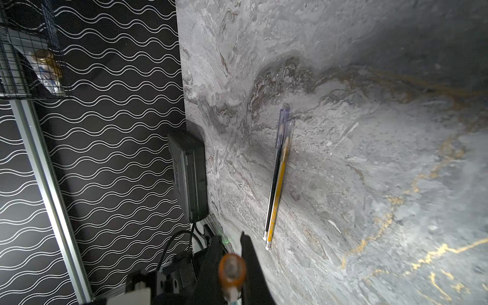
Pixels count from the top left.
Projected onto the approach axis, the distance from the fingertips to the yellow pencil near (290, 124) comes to 133 mm.
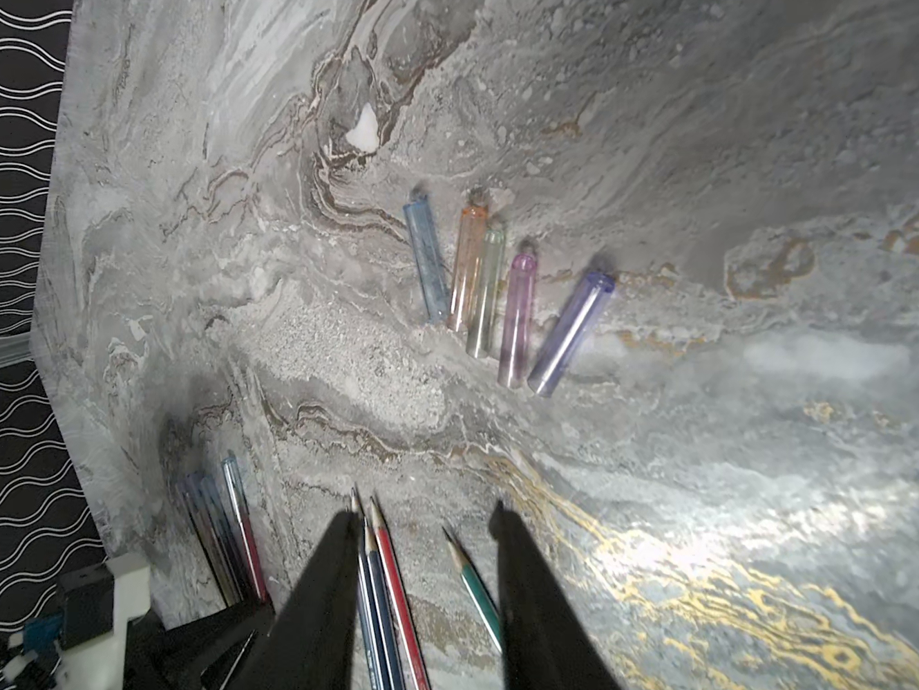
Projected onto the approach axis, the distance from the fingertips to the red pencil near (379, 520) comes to 110 mm.
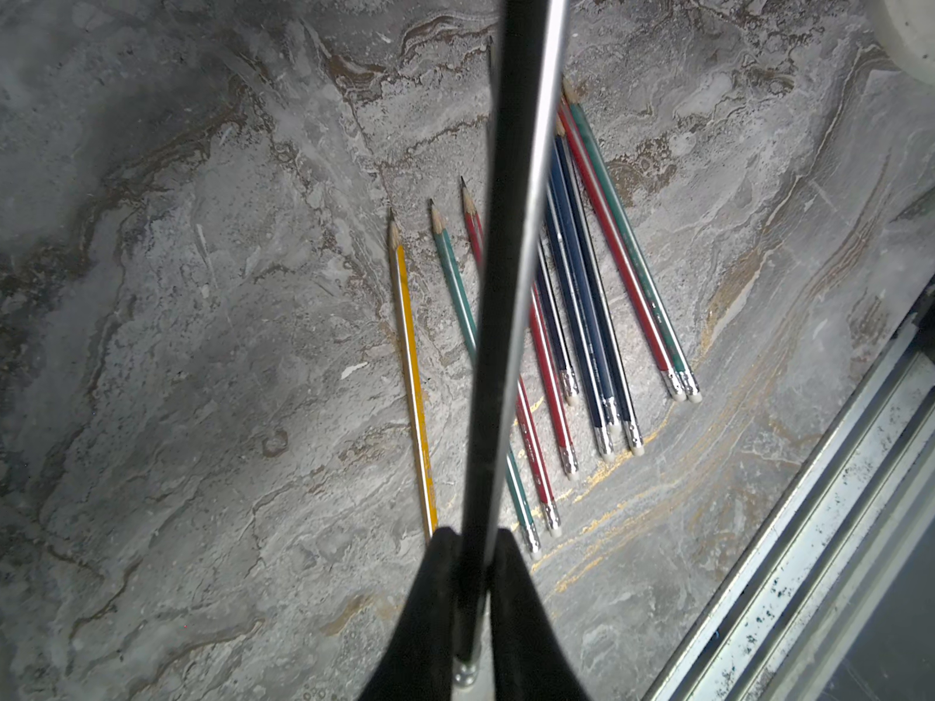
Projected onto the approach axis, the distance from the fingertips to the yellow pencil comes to 122 mm.
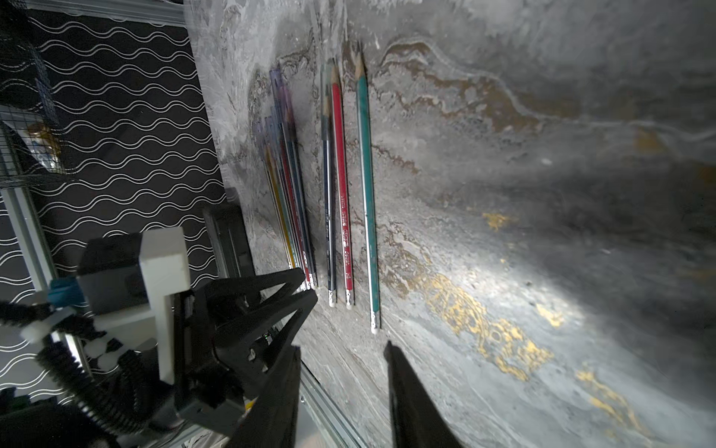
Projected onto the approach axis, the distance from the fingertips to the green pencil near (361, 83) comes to 104 mm.
